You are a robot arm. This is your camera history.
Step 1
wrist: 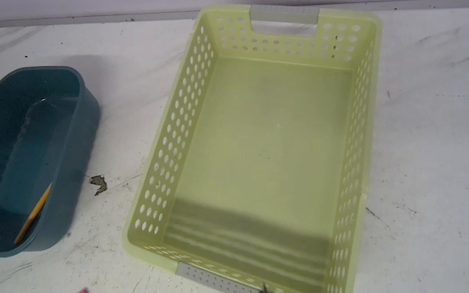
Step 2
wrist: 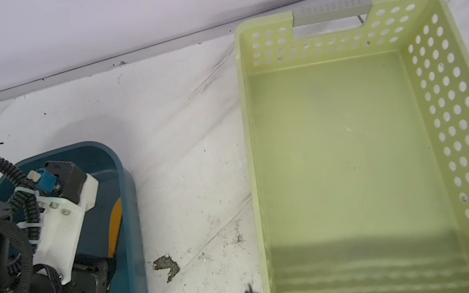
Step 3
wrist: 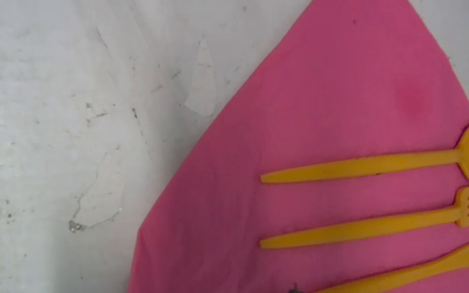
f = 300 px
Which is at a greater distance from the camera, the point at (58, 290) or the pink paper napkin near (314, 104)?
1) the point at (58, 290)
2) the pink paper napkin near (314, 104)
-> 2
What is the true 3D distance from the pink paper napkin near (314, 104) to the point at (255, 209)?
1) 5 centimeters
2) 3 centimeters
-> 1
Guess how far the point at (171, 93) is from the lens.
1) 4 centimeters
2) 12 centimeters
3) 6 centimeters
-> 2
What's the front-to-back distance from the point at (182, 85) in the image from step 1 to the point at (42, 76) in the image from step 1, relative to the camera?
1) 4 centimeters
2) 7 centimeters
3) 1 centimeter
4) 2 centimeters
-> 2
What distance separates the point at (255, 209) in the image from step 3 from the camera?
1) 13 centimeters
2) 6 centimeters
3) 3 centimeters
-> 1
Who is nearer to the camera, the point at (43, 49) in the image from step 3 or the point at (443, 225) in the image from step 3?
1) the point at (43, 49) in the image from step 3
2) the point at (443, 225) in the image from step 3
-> 1
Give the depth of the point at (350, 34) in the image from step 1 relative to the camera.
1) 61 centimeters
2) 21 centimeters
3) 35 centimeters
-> 3
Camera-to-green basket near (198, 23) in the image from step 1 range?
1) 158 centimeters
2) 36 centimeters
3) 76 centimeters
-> 2
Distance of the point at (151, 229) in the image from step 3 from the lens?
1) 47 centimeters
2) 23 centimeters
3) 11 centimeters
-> 3
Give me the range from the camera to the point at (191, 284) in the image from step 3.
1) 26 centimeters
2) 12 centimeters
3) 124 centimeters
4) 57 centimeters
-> 2
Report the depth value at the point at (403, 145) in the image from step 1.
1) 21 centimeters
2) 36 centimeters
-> 2
